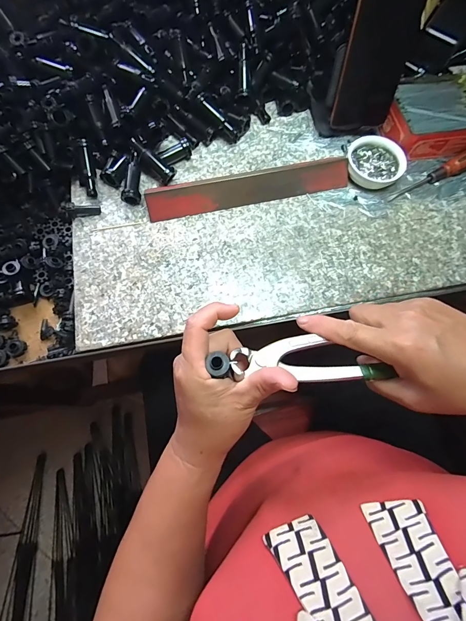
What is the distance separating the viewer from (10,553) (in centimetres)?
99.1

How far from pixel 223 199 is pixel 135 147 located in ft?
0.426

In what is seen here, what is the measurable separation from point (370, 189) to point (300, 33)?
25.3 cm

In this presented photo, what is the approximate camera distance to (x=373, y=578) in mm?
213

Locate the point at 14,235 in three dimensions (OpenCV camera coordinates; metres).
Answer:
(-0.266, -0.092, 0.371)

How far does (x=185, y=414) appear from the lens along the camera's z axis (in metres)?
0.253

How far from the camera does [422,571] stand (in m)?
0.212

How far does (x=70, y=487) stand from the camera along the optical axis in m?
1.025

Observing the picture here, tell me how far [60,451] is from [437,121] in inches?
49.15

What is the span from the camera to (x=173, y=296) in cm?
36.3

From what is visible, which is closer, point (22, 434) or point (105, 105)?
point (105, 105)

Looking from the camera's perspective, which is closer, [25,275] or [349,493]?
[349,493]

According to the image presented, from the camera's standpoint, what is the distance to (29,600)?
3.152 feet

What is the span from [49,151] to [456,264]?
20.56 inches

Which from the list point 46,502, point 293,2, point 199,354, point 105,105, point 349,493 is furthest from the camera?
point 46,502

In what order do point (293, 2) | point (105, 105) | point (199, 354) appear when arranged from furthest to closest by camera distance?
point (293, 2)
point (105, 105)
point (199, 354)

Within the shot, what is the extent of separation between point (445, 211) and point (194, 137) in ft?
1.143

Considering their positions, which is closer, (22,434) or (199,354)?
(199,354)

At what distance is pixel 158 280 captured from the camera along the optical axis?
0.368 meters

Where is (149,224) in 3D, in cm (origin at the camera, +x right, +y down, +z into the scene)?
(-10.6, -10.9, 38.7)

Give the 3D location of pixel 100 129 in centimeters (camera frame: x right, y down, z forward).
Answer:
(-17.0, -23.1, 38.0)

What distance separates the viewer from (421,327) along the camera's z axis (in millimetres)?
237

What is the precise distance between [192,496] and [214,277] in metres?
0.215
